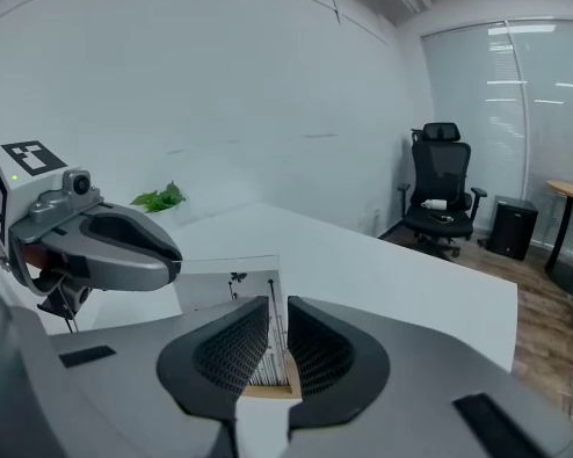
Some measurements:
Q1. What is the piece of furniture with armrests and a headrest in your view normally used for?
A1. sitting on

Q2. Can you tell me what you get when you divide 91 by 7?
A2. Dividing 91 by 7 gives 13.

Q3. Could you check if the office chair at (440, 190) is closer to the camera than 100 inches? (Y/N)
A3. Y.

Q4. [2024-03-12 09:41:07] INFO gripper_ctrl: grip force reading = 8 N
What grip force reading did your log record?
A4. 8 N

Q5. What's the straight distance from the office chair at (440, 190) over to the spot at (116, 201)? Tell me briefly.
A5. Straight line: 81.0 inches.

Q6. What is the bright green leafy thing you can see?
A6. a plant

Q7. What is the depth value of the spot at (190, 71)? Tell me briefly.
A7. Somewhere near 20.2 inches.

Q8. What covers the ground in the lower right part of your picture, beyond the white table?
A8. wood-look flooring

